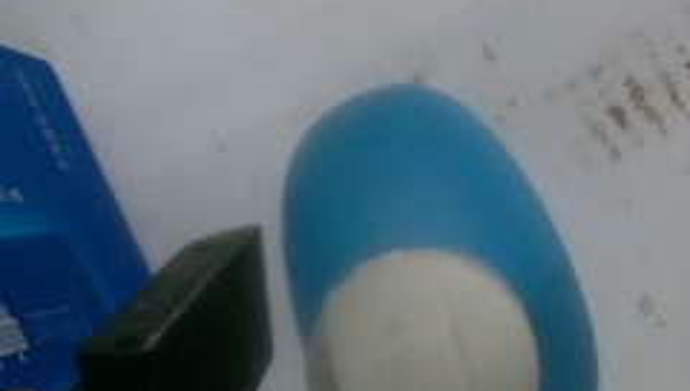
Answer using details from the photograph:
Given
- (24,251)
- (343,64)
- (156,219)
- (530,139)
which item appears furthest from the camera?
(156,219)

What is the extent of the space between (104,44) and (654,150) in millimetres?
249

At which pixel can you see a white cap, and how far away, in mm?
[426, 386], 75 mm

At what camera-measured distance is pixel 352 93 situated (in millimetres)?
278

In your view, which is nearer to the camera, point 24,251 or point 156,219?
point 24,251

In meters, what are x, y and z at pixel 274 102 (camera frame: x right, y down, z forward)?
(-0.030, -0.041, 0.287)

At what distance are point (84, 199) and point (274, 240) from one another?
3.18 inches

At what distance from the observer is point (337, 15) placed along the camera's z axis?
0.280 m

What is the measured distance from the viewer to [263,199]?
28.8 centimetres

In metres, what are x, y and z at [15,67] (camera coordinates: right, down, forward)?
(-0.137, -0.053, 0.286)

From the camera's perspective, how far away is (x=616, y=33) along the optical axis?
9.84 inches

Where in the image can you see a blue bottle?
(421, 188)

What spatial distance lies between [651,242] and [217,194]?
0.192m

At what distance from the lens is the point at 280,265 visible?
288mm

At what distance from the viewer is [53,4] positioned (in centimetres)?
31.4

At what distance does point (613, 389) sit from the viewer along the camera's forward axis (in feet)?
0.819

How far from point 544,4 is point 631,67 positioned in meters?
0.044

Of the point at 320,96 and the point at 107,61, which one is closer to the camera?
the point at 320,96

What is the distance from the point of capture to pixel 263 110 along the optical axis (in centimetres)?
28.9
